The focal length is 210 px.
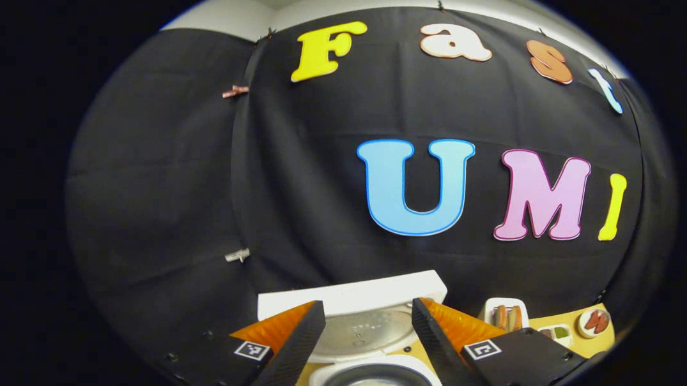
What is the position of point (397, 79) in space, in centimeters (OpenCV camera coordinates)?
(14.5, -38.0, 49.3)

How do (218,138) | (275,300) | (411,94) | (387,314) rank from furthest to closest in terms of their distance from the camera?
(218,138) > (411,94) > (387,314) > (275,300)

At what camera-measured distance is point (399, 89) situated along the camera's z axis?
1.634 ft

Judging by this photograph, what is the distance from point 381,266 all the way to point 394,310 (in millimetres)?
401

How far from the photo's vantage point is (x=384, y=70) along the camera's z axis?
503 mm

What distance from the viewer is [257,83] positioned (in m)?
0.664

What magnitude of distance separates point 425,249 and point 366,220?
201mm

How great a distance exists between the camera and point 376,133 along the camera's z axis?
55.0 cm

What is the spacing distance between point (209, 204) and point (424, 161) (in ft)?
2.318

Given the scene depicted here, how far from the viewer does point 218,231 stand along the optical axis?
2.061ft

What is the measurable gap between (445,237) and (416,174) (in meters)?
0.219

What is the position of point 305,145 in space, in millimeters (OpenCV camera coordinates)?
(-123, -173, 635)

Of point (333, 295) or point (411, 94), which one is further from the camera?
point (411, 94)

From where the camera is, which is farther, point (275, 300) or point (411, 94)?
point (411, 94)

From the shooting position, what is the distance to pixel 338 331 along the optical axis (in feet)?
0.690

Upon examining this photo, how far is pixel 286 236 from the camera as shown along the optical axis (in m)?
0.688

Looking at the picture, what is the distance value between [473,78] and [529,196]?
414 millimetres

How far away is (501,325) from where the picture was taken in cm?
24.0

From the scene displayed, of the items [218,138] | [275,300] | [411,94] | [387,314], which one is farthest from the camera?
[218,138]

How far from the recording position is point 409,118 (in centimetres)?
50.7

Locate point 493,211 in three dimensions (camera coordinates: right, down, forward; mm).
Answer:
(410, 51, 452)

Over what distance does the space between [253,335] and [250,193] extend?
694 mm

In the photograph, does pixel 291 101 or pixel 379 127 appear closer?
pixel 379 127
